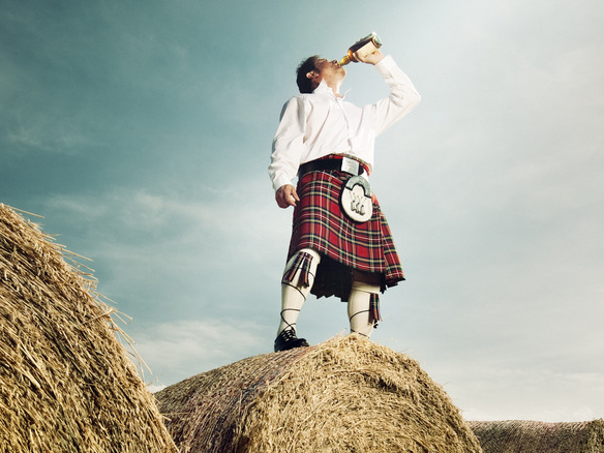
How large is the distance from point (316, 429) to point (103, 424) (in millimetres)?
842

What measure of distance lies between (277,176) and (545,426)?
3.29 metres

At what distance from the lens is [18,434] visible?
1713mm

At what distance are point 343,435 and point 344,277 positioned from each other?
4.03 feet

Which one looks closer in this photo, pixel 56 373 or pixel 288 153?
pixel 56 373

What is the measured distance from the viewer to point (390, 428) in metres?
2.61

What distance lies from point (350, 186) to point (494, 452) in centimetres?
285

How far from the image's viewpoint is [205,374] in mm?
2843

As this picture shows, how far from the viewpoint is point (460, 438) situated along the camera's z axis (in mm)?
2788

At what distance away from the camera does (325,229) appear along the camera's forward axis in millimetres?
3271

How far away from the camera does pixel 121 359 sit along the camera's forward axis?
1.83 metres

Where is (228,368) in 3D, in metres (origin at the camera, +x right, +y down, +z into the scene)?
(-0.33, 0.64, 2.69)

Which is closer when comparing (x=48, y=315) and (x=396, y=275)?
(x=48, y=315)

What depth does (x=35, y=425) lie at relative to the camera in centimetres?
172

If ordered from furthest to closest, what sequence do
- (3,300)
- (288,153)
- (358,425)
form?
1. (288,153)
2. (358,425)
3. (3,300)

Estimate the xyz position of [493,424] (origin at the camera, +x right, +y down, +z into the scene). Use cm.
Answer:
(167, 172, 513)

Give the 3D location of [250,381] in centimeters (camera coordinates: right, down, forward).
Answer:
(-20, 59, 229)

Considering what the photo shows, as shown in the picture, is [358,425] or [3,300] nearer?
[3,300]

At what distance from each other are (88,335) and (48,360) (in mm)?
128

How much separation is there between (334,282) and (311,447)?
1.40 metres

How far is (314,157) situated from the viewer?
11.5ft

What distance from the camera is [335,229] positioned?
3.35 metres

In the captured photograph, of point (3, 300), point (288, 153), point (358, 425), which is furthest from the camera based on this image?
point (288, 153)
